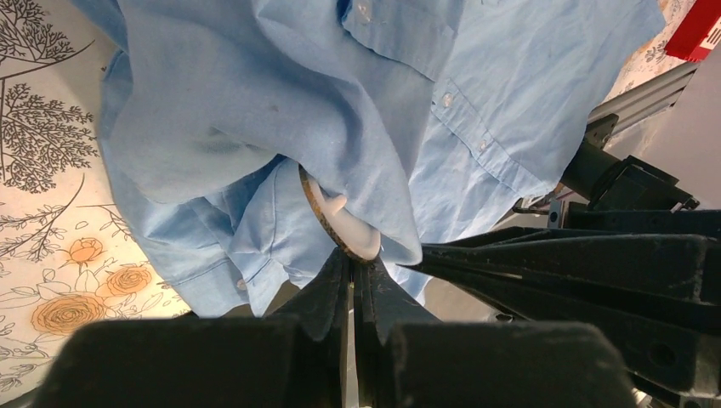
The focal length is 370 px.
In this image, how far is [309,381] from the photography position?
4.7 cm

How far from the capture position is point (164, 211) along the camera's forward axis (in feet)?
0.692

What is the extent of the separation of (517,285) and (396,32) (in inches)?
5.49

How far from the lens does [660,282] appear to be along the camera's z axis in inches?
4.78

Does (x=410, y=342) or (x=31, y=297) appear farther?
(x=31, y=297)

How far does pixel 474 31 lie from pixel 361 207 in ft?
0.678

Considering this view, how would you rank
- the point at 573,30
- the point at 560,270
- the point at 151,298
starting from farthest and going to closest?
the point at 573,30
the point at 151,298
the point at 560,270

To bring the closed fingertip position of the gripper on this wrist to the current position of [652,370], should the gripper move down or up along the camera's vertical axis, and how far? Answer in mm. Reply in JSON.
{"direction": "down", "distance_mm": 35}

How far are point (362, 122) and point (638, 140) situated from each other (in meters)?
0.728

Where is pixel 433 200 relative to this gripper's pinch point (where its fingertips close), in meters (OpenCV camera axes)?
(0.075, -0.027, 0.226)

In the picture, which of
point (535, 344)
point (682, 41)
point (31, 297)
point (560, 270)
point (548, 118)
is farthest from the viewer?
point (682, 41)

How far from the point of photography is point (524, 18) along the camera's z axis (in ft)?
0.971

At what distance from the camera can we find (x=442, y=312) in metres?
0.625

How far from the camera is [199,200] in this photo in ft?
0.743

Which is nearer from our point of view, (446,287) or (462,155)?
(462,155)

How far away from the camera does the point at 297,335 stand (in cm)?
3.7

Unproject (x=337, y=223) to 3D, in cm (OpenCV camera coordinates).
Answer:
(-0.9, 0.5, 12.4)

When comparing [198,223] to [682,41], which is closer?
[198,223]

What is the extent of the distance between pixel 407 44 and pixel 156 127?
13.1 cm

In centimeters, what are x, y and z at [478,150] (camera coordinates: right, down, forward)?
(12.0, -5.9, 37.9)

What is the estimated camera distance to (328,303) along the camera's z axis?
0.084 m

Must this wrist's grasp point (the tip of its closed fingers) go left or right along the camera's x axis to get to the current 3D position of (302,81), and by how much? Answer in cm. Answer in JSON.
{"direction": "left", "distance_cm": 1.8}

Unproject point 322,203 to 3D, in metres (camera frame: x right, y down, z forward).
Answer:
(-0.013, -0.001, 0.122)

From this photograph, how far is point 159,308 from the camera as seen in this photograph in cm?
28.4

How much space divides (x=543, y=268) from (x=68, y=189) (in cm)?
24.3

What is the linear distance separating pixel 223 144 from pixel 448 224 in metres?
0.294

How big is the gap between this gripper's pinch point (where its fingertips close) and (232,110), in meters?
0.072
